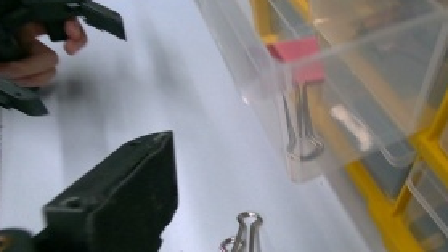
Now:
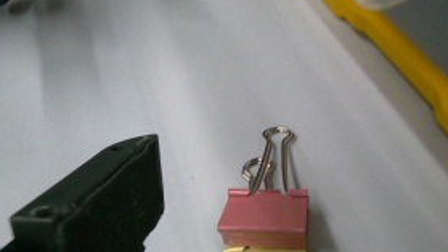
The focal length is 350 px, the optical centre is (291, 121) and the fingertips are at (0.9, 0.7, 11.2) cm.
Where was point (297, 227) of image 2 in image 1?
out of view
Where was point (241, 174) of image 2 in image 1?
[219, 251]
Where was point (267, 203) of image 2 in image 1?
out of view
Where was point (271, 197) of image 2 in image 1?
out of view
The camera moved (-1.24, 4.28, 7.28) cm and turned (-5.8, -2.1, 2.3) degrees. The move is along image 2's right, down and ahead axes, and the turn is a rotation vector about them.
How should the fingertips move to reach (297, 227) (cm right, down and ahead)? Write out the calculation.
In image 1: out of view, so can't triangulate
Estimated depth ~ 16.0 cm
Right of the camera = (x - centre x) * depth / focal length = (297 - 291) * 16.0 / 350 = 0.3 cm
Down from the camera = (y - centre y) * depth / focal length = (227 - 121) * 16.0 / 350 = 4.8 cm
Offset = (right, down, depth) - fingertips = (0.3, 4.8, 16.0) - (0.9, 0.7, 11.2) = (-0.6, 4.1, 4.8) cm
Would closing now pinch that exact spot? no
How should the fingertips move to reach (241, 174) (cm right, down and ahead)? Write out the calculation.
In image 1: (219, 251)
Lens distortion: small
Corrected for the turn = (219, 251) rotated by (5.8, 2.1, -2.3) degrees = (239, 214)
Disparity in y = 214 - 174 = 40 px
Pixels from centre = 214 - 121 = 93 px
Depth = (focal length * move down - pixels from centre * move ahead) / disparity = (350 * 4.28 - 93 * 7.28) / 40 = (1498 - 677.04) / 40 = 820.96 / 40 = 20.5 cm
Right of the camera = (x - centre x) * depth / focal length = (241 - 291) * 20.5 / 350 = -2.9 cm
Down from the camera = (y - centre y) * depth / focal length = (174 - 121) * 20.5 / 350 = 3.1 cm
Offset = (right, down, depth) - fingertips = (-2.9, 3.1, 20.5) - (0.9, 0.7, 11.2) = (-3.8, 2.4, 9.3) cm
Would closing now pinch that exact spot? no
